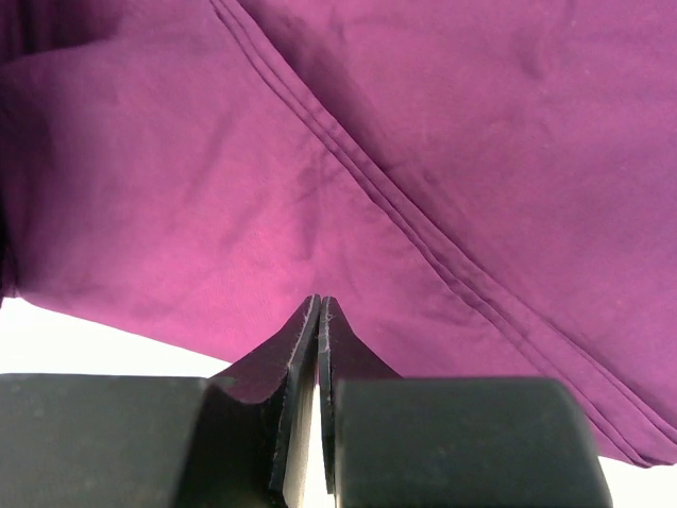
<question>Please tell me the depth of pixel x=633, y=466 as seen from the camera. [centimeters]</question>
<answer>Estimated at 20.1 cm.</answer>
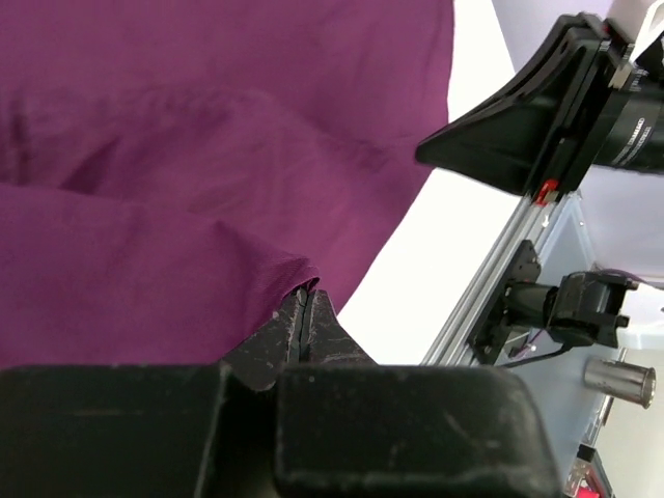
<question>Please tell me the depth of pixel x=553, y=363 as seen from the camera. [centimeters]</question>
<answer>Estimated at 70.6 cm.</answer>
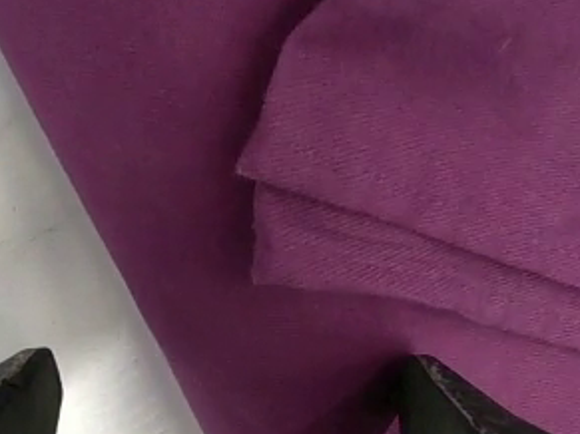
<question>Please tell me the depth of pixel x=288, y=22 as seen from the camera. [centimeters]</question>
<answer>Estimated at 12.0 cm.</answer>
